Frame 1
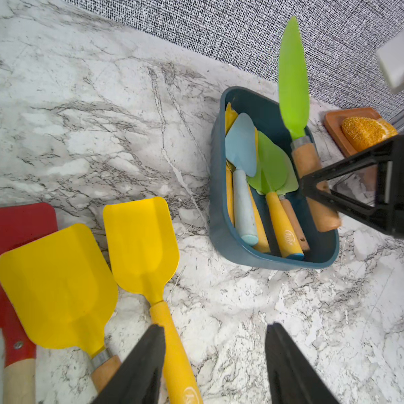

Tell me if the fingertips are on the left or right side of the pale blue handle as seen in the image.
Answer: left
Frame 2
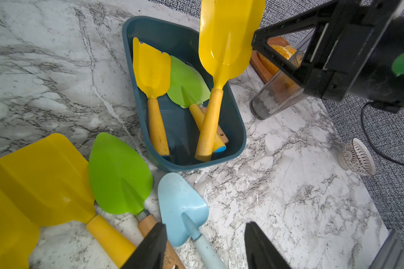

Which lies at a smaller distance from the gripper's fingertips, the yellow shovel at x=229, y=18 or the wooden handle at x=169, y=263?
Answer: the wooden handle
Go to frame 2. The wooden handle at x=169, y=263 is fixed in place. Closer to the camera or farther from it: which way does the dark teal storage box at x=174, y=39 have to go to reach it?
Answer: closer
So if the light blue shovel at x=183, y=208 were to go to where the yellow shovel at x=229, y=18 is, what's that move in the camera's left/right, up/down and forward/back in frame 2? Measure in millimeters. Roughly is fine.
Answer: 61 millimetres to the right / 234 millimetres up / 27 millimetres back
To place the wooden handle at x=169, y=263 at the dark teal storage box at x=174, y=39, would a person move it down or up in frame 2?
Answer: up
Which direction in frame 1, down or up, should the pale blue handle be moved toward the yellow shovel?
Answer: down
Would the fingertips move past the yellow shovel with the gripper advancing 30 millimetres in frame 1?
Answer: nope
